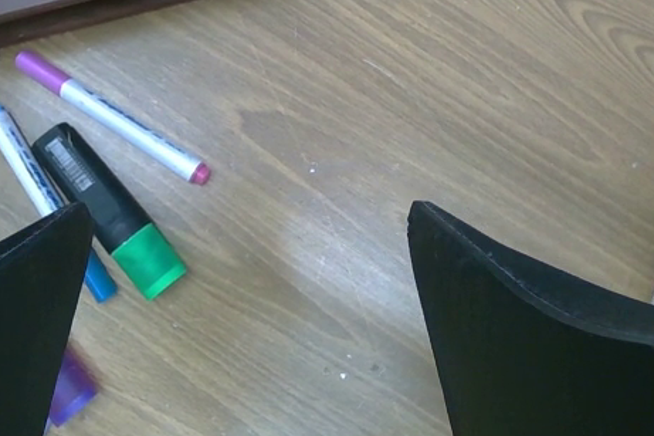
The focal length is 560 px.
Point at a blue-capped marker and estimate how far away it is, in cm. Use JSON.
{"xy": [2, 125], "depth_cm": 29.9}
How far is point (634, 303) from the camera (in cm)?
7.9
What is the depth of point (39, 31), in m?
0.310
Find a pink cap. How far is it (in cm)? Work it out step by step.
Position in the image: (36, 67)
Opposite edges: (17, 54), (62, 84)
Span in the image = sqrt((62 - 17)^2 + (84 - 54)^2) = 54 px
Physical span ≈ 3.0 cm
Depth = focal length * physical span / span in the image = 560 * 3.0 / 54 = 31.1 cm
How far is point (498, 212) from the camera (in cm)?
32.3
